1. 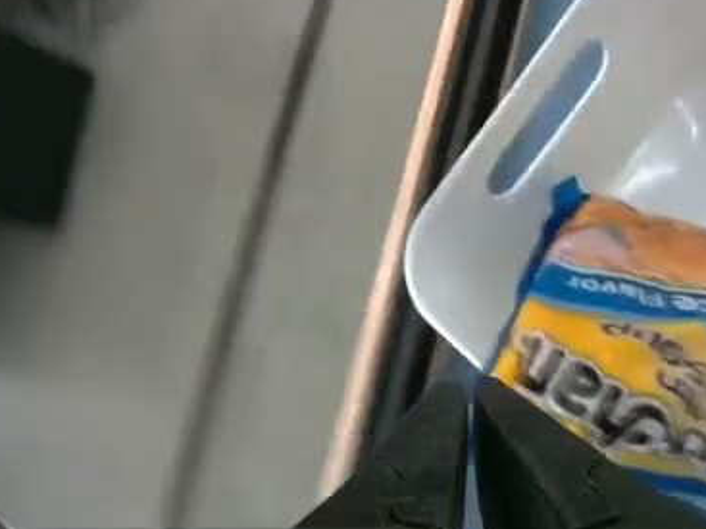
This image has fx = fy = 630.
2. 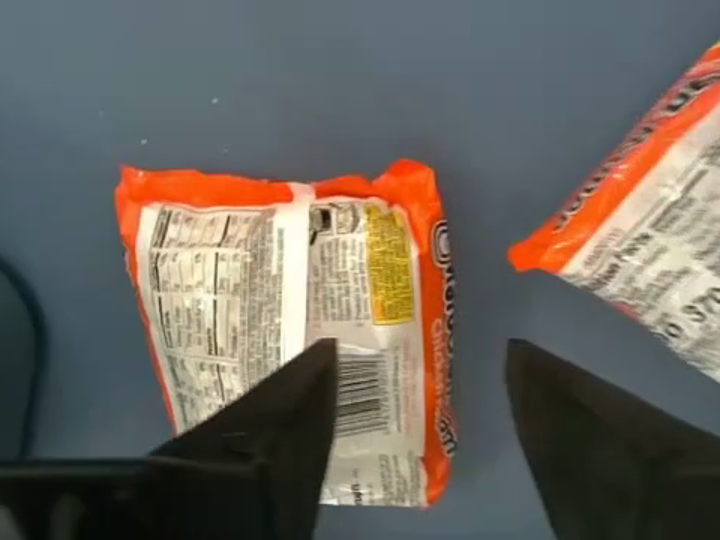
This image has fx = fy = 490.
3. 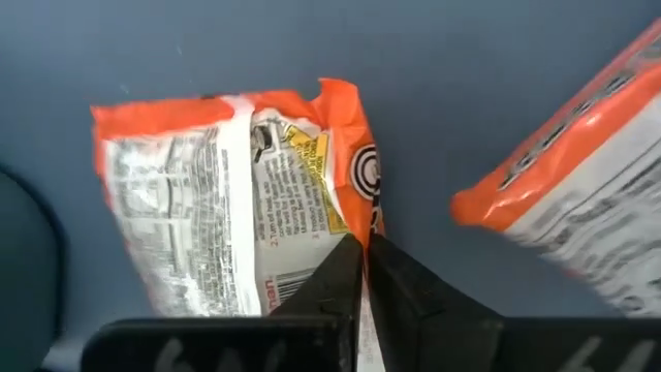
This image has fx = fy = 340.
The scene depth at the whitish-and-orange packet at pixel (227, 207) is 0.3 feet.
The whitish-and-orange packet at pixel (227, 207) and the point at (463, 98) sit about 0.3 feet from each other.
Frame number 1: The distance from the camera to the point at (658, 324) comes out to 0.5 feet.
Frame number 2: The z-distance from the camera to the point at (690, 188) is 0.4 feet.
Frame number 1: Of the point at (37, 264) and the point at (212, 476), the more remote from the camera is the point at (37, 264).
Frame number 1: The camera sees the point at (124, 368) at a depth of 6.1 feet.
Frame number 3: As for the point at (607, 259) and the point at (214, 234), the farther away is the point at (214, 234).
